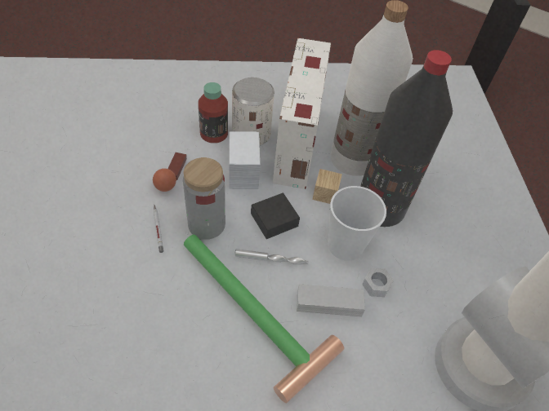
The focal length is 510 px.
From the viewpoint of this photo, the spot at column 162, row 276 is 773 millimetres away.
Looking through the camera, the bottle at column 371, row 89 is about 767 millimetres away.
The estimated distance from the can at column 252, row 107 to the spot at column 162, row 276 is 321 millimetres.
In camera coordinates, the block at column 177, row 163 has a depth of 896 millimetres.
